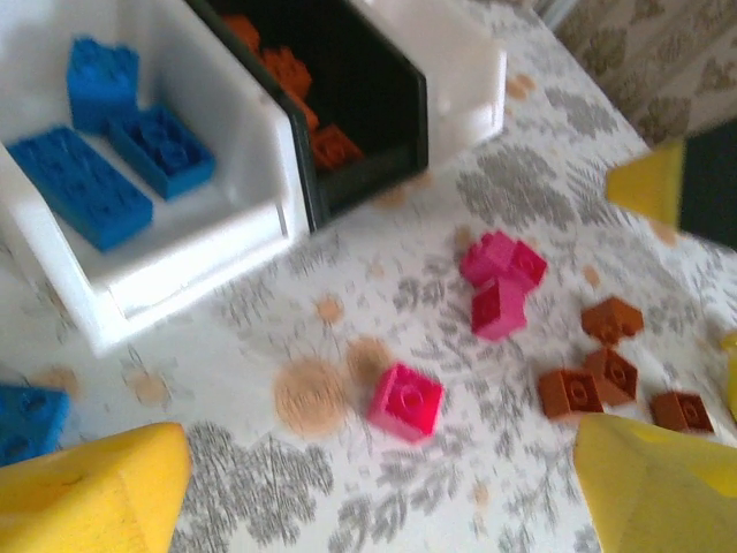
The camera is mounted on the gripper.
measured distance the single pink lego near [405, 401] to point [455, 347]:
70 millimetres
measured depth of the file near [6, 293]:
no file in this image
